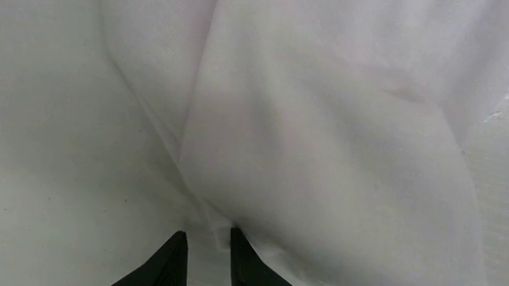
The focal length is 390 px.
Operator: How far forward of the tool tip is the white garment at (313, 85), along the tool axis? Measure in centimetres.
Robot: About 3.0 cm, forward only.
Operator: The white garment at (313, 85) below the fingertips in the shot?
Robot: No.
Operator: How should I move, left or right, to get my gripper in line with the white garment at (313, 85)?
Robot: From what I can see, right.
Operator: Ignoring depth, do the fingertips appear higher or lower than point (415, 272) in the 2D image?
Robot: The fingertips are higher in the 2D image.
